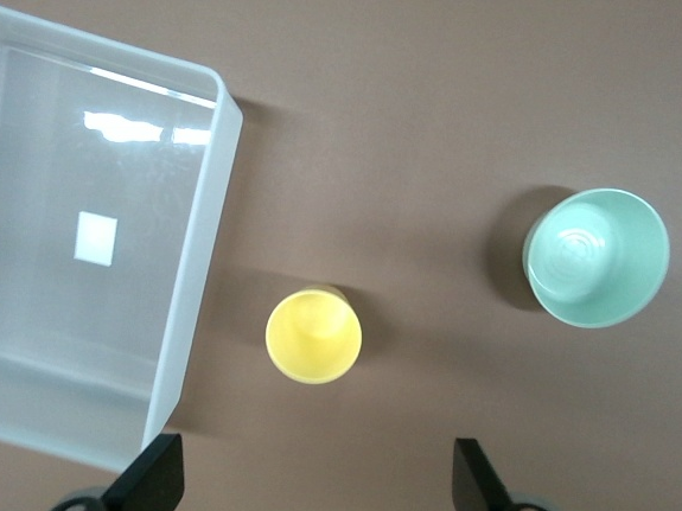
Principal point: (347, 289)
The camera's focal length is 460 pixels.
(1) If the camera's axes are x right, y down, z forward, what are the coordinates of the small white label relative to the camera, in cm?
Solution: (-23.6, -5.6, 43.2)
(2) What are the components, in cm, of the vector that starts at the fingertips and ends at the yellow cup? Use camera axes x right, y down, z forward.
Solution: (-2.3, -2.0, 28.5)
